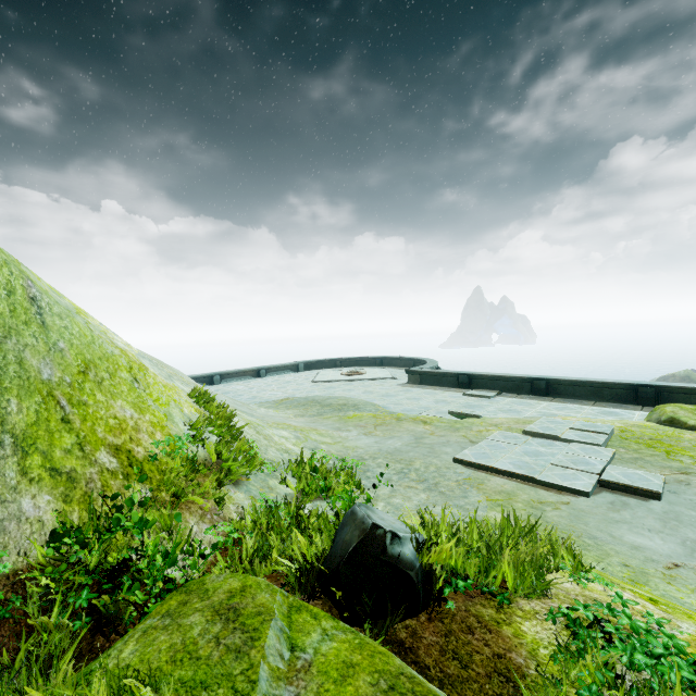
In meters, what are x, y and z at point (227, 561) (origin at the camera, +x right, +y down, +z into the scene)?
(-1.25, 2.22, 3.61)

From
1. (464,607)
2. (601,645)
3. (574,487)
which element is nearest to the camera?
(601,645)

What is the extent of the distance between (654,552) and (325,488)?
13.6 ft

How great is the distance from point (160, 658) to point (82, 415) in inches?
124

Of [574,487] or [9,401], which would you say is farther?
[574,487]

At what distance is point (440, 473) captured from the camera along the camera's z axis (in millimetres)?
6762

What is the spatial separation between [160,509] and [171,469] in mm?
565

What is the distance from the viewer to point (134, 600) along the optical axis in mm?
2748

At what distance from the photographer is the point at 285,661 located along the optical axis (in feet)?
5.94

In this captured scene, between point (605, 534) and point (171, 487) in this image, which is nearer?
point (171, 487)

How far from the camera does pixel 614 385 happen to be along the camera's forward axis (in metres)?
13.9

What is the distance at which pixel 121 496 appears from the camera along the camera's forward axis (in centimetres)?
345

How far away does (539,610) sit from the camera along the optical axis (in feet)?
7.80

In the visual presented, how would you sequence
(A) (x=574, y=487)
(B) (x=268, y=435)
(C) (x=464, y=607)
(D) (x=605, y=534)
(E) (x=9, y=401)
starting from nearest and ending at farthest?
(C) (x=464, y=607)
(E) (x=9, y=401)
(D) (x=605, y=534)
(A) (x=574, y=487)
(B) (x=268, y=435)

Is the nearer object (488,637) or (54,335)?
(488,637)

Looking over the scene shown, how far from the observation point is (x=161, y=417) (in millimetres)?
5008

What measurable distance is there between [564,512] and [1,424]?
714 centimetres

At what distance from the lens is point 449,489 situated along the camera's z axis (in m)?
6.06

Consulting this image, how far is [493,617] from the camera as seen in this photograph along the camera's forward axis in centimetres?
236

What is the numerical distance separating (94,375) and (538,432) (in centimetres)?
888

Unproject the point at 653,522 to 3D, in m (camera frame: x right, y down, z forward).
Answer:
(4.34, 2.48, 4.95)

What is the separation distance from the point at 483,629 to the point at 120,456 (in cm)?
401

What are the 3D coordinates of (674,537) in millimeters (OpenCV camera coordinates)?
(4332, 2516, 4613)
